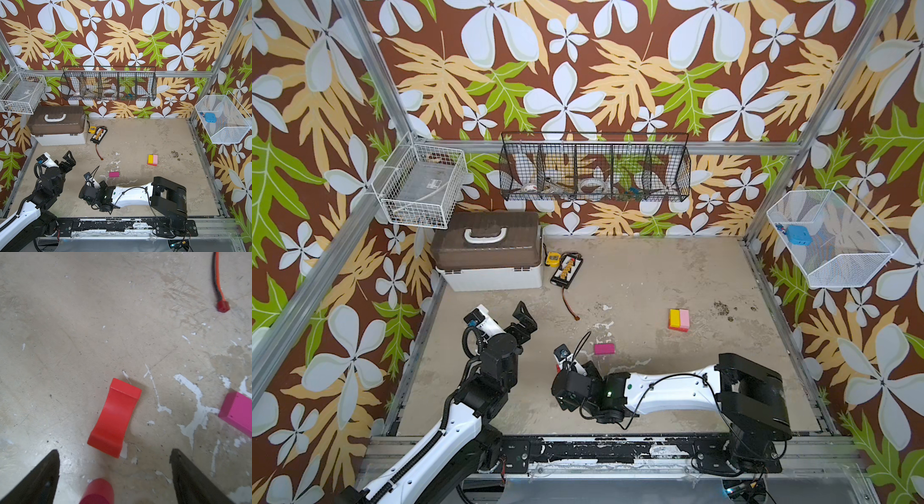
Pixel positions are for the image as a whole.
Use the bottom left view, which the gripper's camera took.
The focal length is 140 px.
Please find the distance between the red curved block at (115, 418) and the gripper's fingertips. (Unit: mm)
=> 50 millimetres
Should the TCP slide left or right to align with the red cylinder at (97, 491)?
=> left
